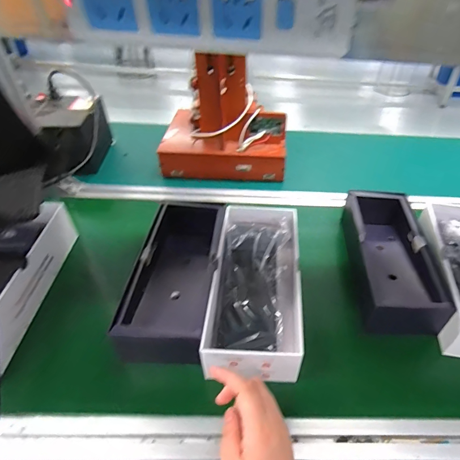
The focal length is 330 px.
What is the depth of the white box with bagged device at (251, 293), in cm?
48.8
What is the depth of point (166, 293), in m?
0.47
